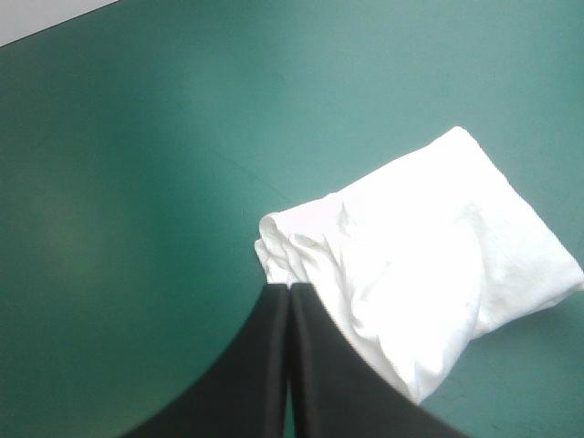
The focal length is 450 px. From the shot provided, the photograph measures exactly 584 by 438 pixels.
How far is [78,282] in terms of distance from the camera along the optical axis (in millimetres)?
406

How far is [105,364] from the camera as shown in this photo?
1.243ft

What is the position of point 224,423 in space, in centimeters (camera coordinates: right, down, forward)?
(-0.8, 3.0, 6.1)

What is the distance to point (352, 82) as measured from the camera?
0.460 metres

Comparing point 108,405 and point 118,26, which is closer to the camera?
point 108,405

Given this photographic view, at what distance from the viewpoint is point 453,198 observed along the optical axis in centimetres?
33.9

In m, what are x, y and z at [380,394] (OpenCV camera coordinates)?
(0.014, 0.030, 0.070)

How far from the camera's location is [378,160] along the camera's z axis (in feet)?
1.399

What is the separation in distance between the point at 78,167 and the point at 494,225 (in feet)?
1.241

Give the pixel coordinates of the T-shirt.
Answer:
(420, 265)

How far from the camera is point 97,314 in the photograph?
0.394 meters

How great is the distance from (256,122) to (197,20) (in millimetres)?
149

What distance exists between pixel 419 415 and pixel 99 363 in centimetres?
37.8

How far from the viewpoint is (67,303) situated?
0.400 m

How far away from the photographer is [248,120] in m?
0.453

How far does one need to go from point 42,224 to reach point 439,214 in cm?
35.7

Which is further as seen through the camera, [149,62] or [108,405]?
[149,62]
